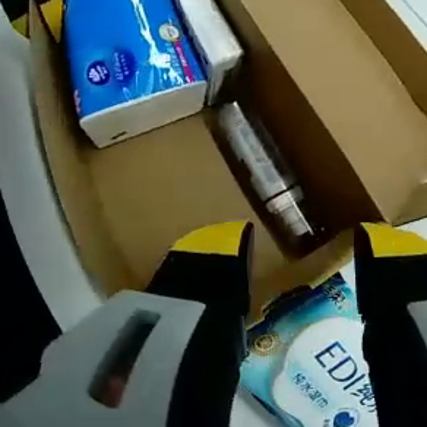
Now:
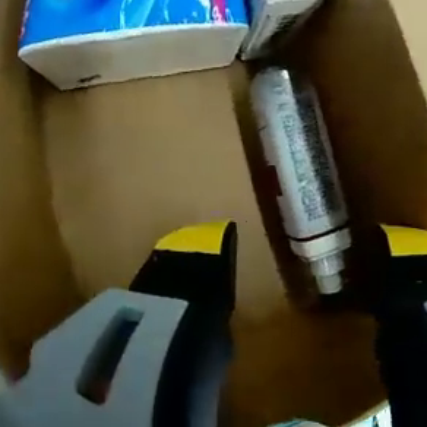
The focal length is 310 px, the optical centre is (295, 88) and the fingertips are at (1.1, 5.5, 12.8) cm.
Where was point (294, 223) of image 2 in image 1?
[263, 190]
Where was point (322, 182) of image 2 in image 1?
[272, 159]
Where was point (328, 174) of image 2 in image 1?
[274, 154]
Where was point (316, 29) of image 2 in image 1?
[246, 73]
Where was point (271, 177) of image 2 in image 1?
[243, 167]
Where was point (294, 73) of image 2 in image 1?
[241, 102]
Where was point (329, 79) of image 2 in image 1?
[260, 99]
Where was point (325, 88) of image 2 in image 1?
[260, 105]
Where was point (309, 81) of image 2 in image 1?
[250, 104]
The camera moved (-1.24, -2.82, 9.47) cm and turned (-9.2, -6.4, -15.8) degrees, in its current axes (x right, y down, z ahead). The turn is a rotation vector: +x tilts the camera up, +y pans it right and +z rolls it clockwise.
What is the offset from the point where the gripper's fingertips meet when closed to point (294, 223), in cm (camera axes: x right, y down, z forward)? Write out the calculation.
Same point in image 1: (263, 190)
Lens distortion: significant, but it mostly cancels in the depth
Without the rotation = (263, 190) rotated by (9.2, 6.4, 15.8) degrees = (279, 130)
Shift in y = 130 − 223 = -93 px
Pixels from centre = 130 − 88 = 42 px
Depth = (focal length × move down − pixels from centre × move ahead) / shift = (310 × (-2.82) − 42 × 9.47) / (-93) = (-874.2 − 397.74) / (-93) = -1271.94 / (-93) = 13.7 cm
Right of the camera ≈ 0.0 cm
Down from the camera ≈ 6.4 cm
Offset = (right, down, depth) − fingertips = (0.0, 6.4, 13.7) − (1.1, 5.5, 12.8) = (-1.1, 0.9, 0.9) cm
Is that point where the fingertips would close? maybe
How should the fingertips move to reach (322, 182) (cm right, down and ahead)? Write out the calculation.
Same point in image 1: (272, 159)
Lens distortion: small
Without the rotation = (272, 159) rotated by (9.2, 6.4, 15.8) degrees = (295, 104)
Shift in y = 104 − 182 = -78 px
Pixels from centre = 104 − 88 = 16 px
Depth = (focal length × move down − pixels from centre × move ahead) / shift = (310 × (-2.82) − 16 × 9.47) / (-78) = (-874.2 − 151.52) / (-78) = -1025.72 / (-78) = 13.2 cm
Right of the camera = (x − centre x) × depth / focal length = (322 − 295) × 13.2 / 310 = 1.1 cm
Down from the camera = (y − centre y) × depth / focal length = (182 − 88) × 13.2 / 310 = 4.0 cm
Offset = (right, down, depth) − fingertips = (1.1, 4.0, 13.2) − (1.1, 5.5, 12.8) = (0.0, -1.5, 0.4) cm
Is that point where the fingertips would close? maybe
